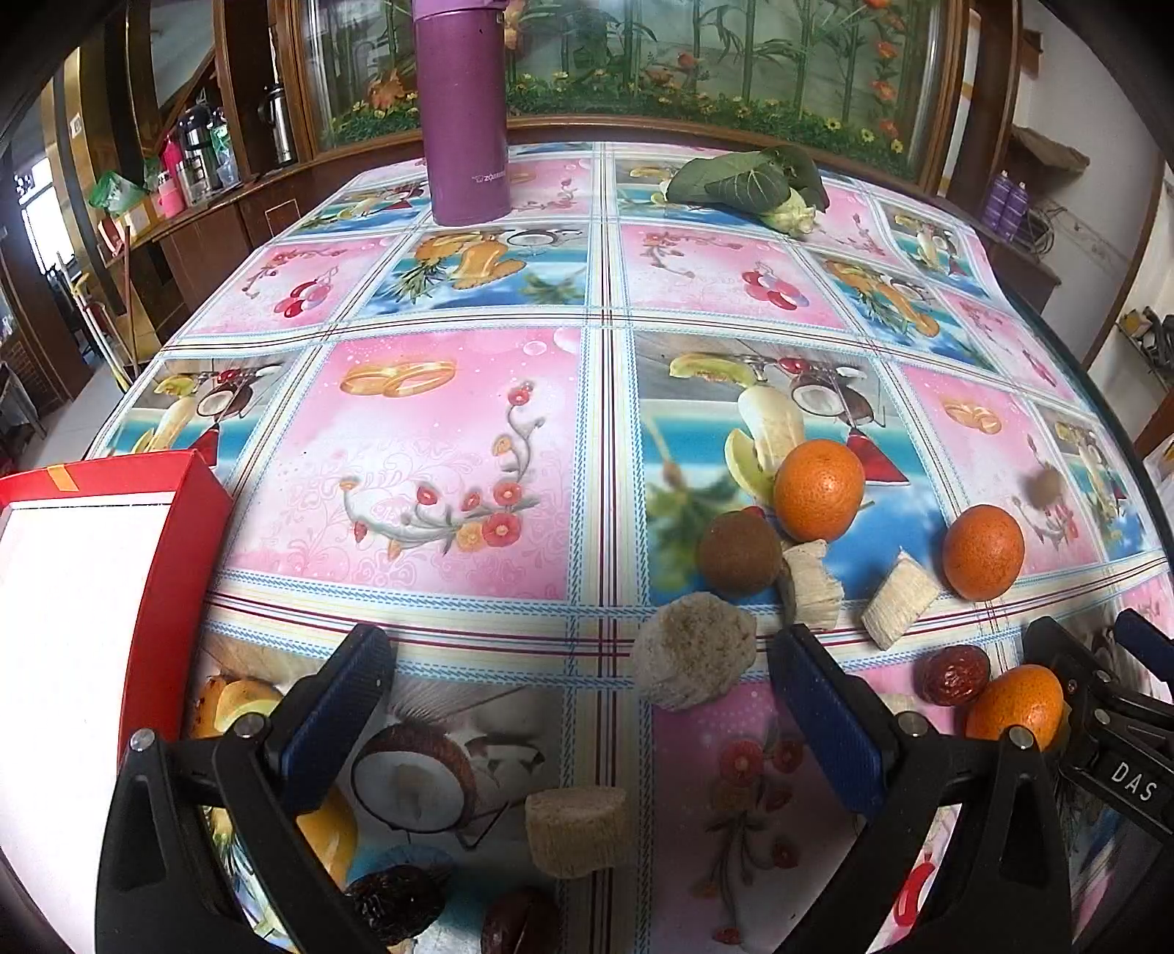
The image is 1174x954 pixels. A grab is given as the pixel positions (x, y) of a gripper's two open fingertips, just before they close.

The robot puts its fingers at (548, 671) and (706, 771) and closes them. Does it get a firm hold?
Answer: No

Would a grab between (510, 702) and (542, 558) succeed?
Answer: No

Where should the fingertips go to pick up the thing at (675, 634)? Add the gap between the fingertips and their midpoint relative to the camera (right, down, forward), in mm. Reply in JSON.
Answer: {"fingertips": [[610, 605], [752, 721]], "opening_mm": 47, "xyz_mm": [24, 41, 105]}

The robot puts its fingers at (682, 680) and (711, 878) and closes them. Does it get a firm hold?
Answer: No

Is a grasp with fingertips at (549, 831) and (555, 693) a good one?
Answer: No

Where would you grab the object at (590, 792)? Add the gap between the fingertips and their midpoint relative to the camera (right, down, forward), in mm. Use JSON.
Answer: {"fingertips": [[483, 822], [673, 821]], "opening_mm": 43, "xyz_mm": [-1, 73, 82]}

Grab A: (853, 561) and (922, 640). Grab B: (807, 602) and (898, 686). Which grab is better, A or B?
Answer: A

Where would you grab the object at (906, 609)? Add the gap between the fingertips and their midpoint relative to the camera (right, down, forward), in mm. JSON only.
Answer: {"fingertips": [[840, 567], [919, 655]], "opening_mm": 39, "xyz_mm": [89, 34, 110]}

